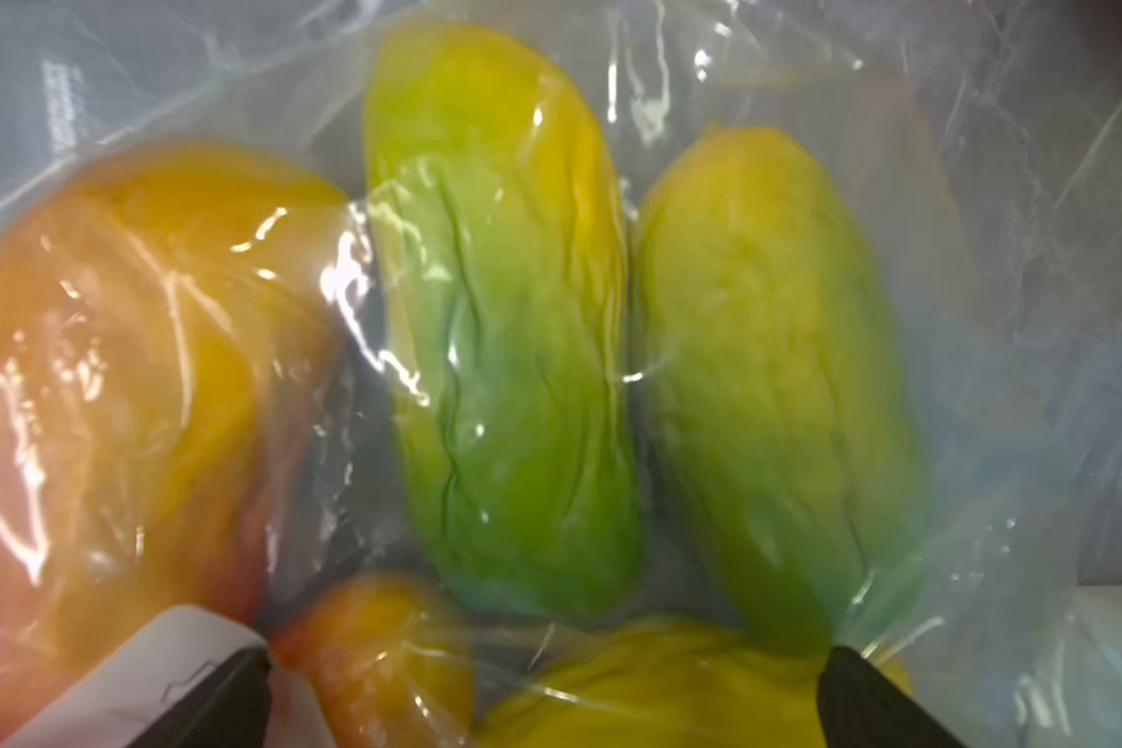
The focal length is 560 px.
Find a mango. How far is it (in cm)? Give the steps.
Position in the image: (497, 224)
Edge pixels: (385, 327), (624, 315)
Size in the image = √((624 - 385)² + (327 - 315)²) = 239 px
Real size ≈ 4.8 cm
Distance from the camera = focal length · real size / size in the image = 560 · 4.8 / 239 = 11.2 cm
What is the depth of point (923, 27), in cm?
16.9
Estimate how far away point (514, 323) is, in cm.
10.6
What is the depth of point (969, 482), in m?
0.185
